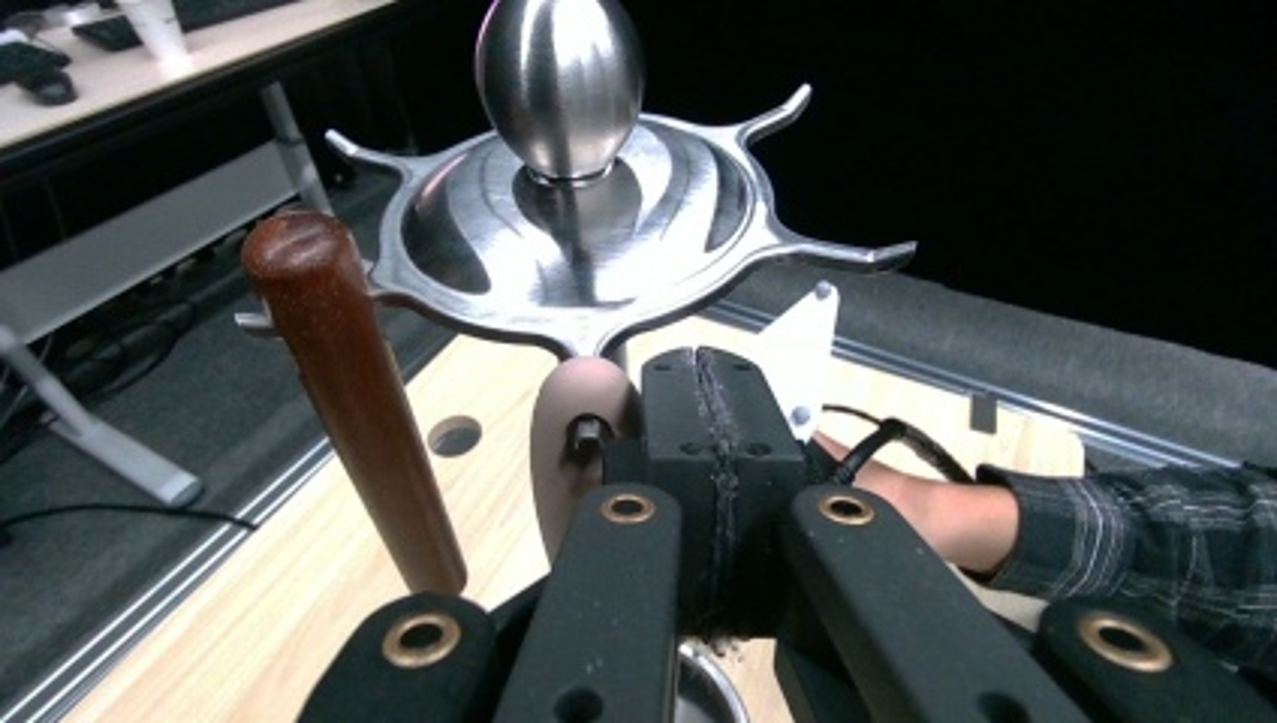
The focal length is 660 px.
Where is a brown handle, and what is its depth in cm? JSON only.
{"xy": [302, 263], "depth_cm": 11.0}
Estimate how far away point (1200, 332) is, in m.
1.314
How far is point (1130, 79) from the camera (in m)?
1.067
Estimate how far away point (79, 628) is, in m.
1.194
